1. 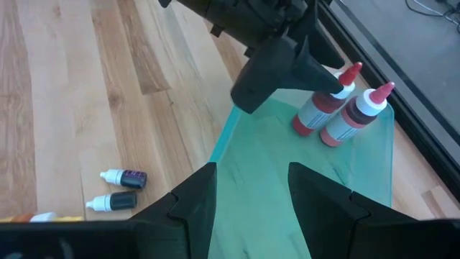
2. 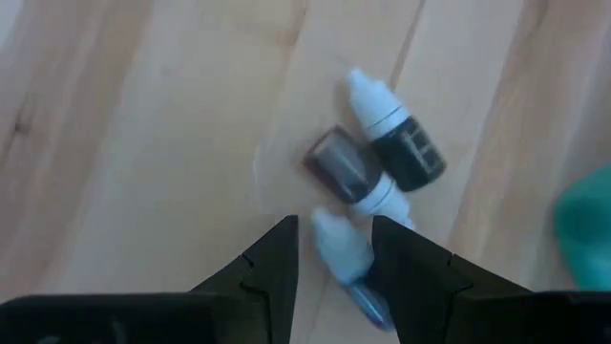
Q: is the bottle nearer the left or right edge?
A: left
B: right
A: B
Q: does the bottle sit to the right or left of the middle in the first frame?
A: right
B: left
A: A
